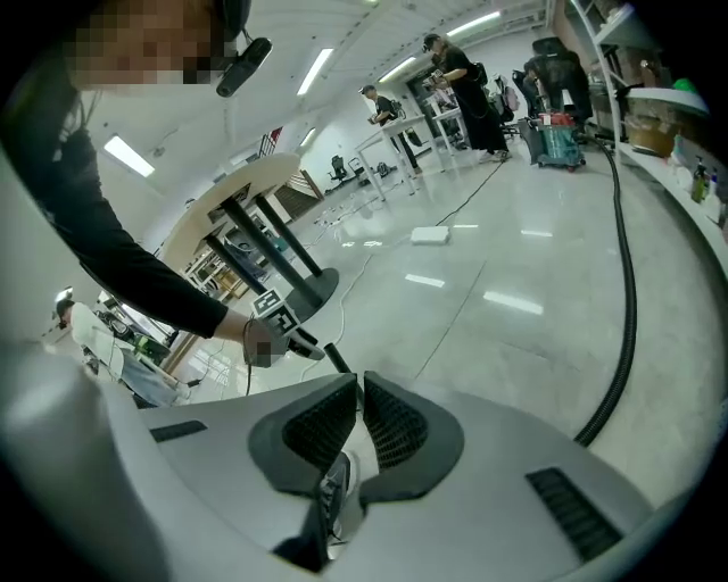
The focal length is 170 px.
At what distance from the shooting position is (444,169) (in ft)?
6.29

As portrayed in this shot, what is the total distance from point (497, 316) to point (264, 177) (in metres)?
1.12

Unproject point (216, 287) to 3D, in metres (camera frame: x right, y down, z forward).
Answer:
(-3.336, -0.018, 3.312)

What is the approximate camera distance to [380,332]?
2.132 feet

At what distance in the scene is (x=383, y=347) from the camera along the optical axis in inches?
23.36

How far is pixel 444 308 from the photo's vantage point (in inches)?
22.63

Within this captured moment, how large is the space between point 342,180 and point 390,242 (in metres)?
6.04

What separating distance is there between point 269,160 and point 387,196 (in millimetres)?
2029

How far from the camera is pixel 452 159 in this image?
2298 mm

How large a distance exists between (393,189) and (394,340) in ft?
8.44

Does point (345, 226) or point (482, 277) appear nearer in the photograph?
point (482, 277)

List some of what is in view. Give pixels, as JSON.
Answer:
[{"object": "vacuum cleaner", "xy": [556, 142]}]

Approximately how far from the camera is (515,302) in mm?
435

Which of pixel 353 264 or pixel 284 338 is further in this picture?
pixel 353 264

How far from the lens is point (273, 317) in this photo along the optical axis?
0.986 ft

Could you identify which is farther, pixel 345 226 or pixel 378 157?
pixel 378 157

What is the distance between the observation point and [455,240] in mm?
807

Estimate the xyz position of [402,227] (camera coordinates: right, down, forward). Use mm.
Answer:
(307, -448, 1229)
